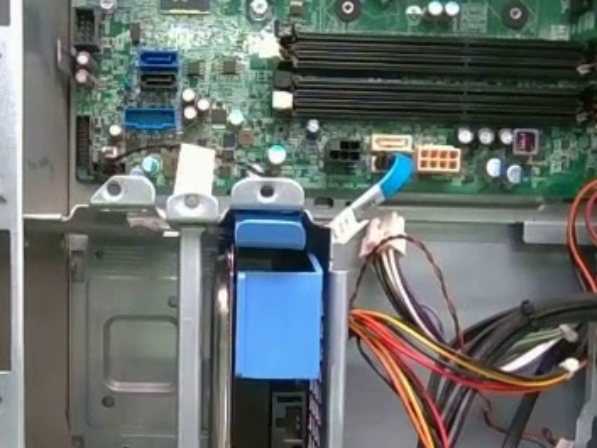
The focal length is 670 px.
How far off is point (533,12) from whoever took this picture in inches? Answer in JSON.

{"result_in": 12.8}

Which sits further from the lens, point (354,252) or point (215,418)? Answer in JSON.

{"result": "point (354,252)"}

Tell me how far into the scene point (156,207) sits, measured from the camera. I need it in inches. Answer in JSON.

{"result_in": 6.4}

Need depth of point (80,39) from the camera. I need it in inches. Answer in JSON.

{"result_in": 11.7}

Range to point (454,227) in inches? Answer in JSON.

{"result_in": 12.8}

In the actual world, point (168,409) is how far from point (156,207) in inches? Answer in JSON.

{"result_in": 7.1}

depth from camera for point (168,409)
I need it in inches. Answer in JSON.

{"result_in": 12.3}

